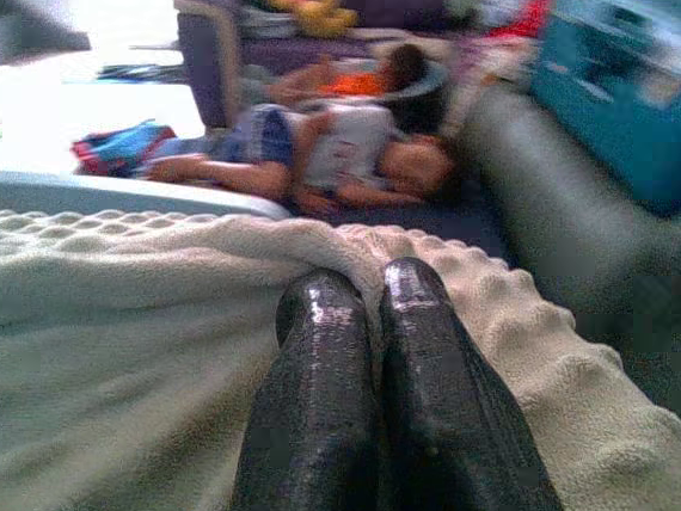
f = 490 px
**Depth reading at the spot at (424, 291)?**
~3.3 inches

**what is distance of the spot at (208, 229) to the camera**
~4.5 inches

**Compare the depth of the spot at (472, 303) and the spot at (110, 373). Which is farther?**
the spot at (472, 303)

